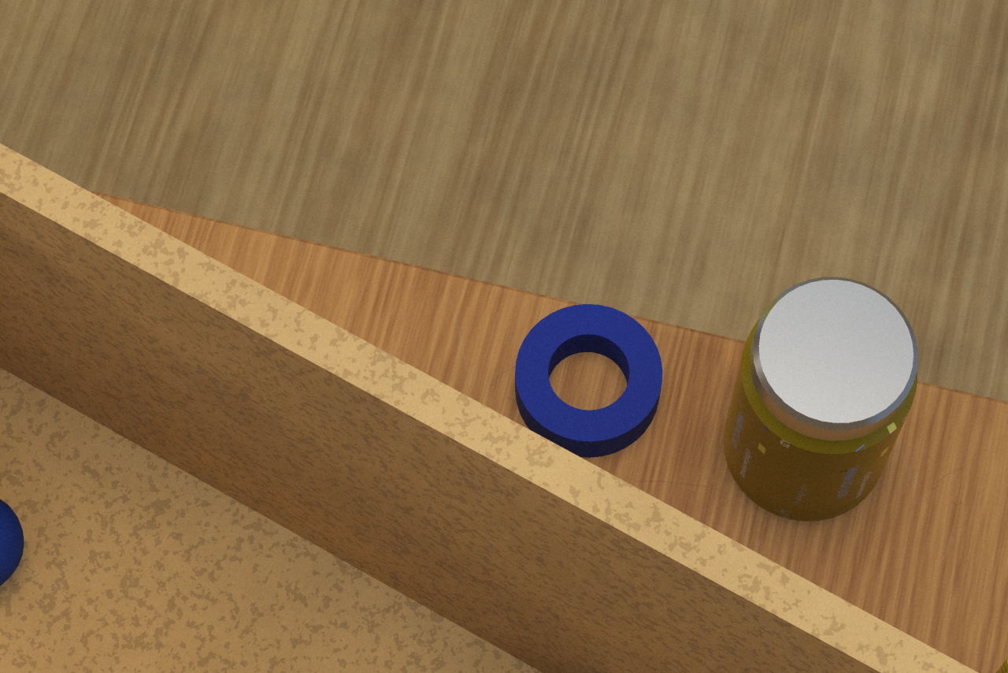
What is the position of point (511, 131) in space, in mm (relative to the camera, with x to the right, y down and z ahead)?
(6, -154, 1793)

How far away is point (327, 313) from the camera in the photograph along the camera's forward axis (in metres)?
0.966

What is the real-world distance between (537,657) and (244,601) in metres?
0.117

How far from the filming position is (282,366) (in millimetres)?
741

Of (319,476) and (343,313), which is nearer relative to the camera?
(319,476)

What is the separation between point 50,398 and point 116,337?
141 mm

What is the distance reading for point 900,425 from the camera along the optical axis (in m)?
0.862

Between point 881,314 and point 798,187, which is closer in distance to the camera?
point 881,314

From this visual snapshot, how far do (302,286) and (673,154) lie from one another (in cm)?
85.0

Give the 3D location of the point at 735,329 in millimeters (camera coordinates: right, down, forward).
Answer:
(169, -5, 1731)

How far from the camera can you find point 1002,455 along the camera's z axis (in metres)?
0.942

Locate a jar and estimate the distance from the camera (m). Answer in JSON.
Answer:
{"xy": [820, 398], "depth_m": 0.839}

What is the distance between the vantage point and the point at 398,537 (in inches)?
33.37

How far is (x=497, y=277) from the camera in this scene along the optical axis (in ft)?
5.734

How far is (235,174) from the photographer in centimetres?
178.0

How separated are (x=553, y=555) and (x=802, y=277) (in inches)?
39.88

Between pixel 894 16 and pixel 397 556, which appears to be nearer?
pixel 397 556

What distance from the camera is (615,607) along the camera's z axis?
77.4cm
